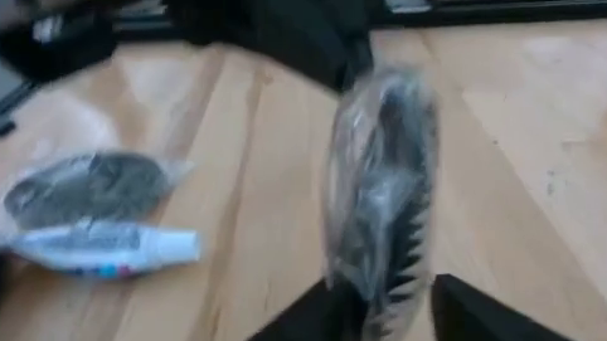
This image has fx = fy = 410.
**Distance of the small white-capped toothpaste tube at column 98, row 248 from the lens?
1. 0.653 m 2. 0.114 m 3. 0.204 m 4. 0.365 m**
3. 0.204 m

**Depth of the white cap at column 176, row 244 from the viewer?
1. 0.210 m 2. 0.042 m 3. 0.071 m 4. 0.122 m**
1. 0.210 m

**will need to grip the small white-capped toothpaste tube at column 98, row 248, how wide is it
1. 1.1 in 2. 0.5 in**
1. 1.1 in

